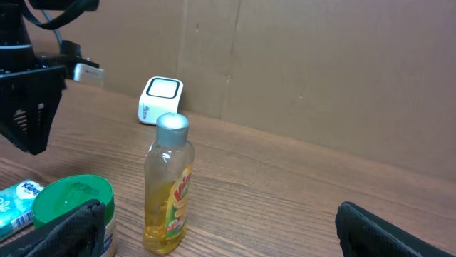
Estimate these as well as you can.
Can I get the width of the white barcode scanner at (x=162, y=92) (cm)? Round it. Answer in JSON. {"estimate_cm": 9}
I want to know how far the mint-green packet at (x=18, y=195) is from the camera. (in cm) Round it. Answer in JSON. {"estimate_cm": 28}
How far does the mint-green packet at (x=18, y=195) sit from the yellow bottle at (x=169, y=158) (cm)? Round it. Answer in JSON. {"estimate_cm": 21}
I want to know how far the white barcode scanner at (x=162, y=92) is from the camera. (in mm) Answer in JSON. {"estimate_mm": 563}
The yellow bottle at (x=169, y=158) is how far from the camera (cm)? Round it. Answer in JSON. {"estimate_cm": 22}
